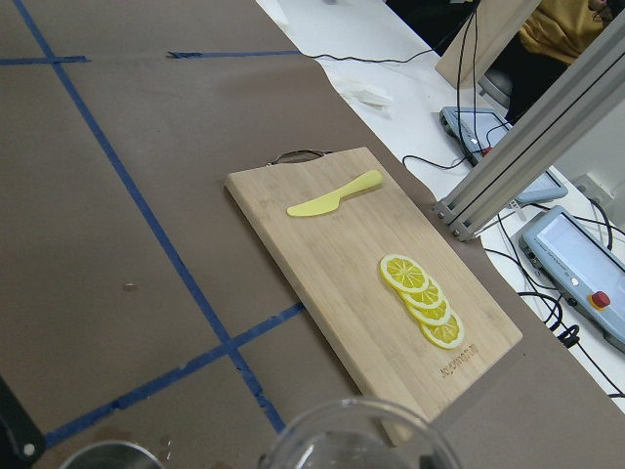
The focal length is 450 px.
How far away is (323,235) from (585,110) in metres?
0.31

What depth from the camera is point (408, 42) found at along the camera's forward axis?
129.1 centimetres

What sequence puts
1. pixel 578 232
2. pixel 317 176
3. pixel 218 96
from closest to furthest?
1. pixel 317 176
2. pixel 218 96
3. pixel 578 232

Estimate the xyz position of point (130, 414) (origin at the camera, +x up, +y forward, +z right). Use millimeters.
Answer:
(-137, 339, -138)

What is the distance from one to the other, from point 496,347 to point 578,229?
594 millimetres

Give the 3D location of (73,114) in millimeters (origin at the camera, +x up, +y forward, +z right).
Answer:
(129, 492, -262)

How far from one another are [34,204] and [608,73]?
1.869ft

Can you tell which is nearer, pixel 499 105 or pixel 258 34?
pixel 258 34

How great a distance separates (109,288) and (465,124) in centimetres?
89.4

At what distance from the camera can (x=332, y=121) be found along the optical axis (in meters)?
0.69

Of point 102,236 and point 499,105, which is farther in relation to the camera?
point 499,105

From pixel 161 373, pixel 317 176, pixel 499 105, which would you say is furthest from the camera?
pixel 499 105

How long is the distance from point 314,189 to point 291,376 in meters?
0.23

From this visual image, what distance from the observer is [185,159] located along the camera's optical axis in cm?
51.9

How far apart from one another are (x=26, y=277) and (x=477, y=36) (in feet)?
3.78

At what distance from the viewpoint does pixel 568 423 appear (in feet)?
1.70

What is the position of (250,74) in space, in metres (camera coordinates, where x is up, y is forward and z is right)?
(0.237, 0.677, -0.095)

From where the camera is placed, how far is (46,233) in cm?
39.7

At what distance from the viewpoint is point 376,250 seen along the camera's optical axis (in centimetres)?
53.2

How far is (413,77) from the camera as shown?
116.4cm

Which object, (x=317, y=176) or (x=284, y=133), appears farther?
(x=284, y=133)

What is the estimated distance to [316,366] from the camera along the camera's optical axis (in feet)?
1.40

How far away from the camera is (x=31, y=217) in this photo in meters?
0.40
